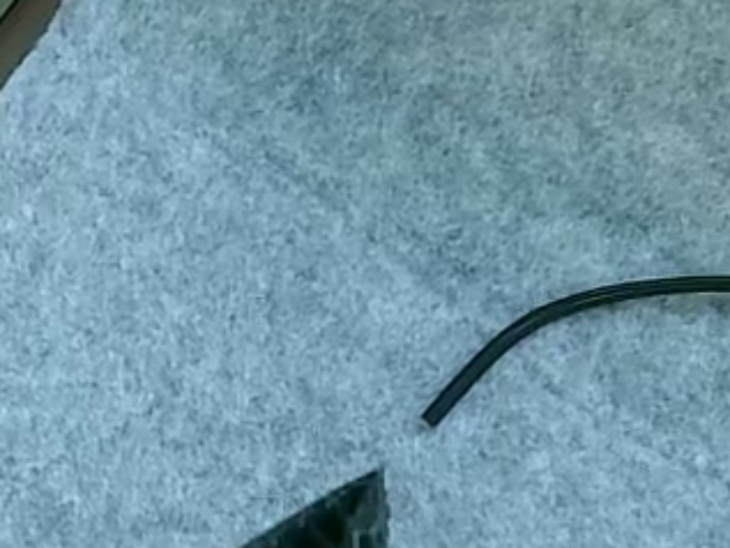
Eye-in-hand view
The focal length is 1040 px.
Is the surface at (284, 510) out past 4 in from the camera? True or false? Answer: True
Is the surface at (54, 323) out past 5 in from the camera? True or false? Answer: True
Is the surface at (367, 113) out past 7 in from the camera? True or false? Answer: True
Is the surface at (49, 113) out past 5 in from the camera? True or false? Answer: True
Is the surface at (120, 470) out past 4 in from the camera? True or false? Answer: True
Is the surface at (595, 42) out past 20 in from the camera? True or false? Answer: False
